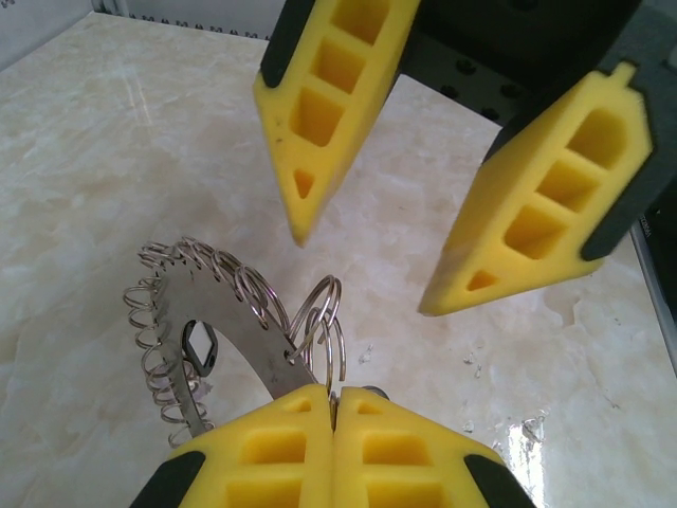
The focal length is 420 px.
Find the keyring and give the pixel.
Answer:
(227,318)

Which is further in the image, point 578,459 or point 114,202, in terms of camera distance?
point 114,202

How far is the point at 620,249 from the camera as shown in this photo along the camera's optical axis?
36.3 centimetres

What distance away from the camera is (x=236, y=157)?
414mm

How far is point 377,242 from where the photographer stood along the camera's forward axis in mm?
352

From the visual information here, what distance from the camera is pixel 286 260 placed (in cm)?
33.5

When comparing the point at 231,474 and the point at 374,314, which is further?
the point at 374,314

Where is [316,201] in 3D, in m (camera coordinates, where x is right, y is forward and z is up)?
(-0.003, 0.094, 0.013)

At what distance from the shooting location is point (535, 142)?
3.62 inches

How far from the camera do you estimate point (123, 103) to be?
1.522 feet

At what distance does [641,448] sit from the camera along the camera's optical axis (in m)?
0.26

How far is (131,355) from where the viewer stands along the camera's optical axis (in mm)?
277

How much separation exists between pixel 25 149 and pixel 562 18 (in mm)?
471

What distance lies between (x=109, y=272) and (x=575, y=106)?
323 mm

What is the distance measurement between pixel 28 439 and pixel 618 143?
311 millimetres

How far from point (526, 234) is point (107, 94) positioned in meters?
0.52

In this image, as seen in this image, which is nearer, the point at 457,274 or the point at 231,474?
the point at 231,474

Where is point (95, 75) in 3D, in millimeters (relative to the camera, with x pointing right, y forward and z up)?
(-286, 499, 220)
